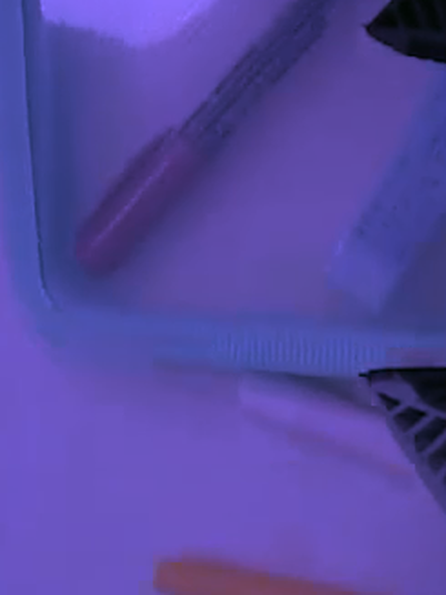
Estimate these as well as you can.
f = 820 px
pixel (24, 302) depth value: 21.6 cm
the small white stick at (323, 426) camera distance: 20.7 cm
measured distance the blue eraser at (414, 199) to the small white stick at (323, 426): 6.1 cm
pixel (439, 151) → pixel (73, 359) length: 11.2 cm
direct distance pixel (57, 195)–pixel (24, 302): 3.0 cm
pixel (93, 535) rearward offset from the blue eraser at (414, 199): 4.1 cm
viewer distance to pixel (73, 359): 23.0 cm
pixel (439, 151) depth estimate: 19.1 cm
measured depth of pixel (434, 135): 19.1 cm
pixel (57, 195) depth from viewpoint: 22.2 cm
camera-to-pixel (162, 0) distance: 20.7 cm
